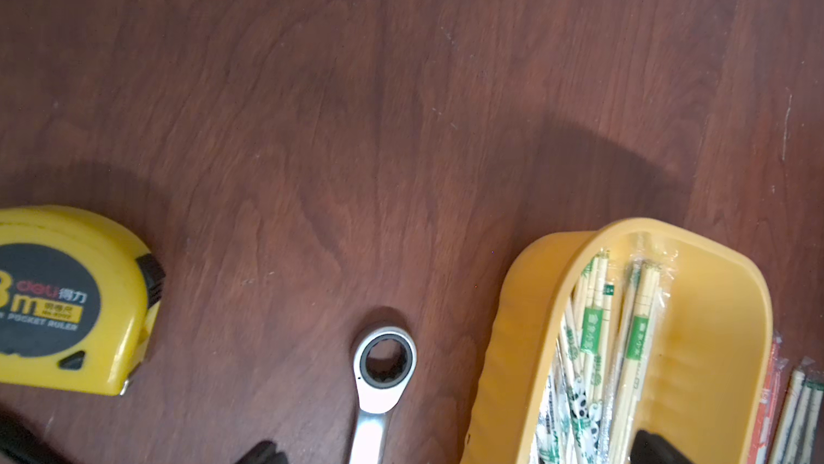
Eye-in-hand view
the silver wrench near 371,415 sideways distance from gripper	4.7 cm left
the yellow tape measure near 43,300 sideways distance from gripper	13.3 cm left
the yellow storage box near 502,385 sideways distance from gripper	1.8 cm right
the yellow storage box near 502,385 camera distance	18.0 cm
Cam-frame TCP up/down to face the yellow tape measure near 43,300	up
tool tip to the silver wrench near 371,415 along axis	6.3 cm
fingers to the yellow tape measure near 43,300 forward along the gripper's axis	3.2 cm
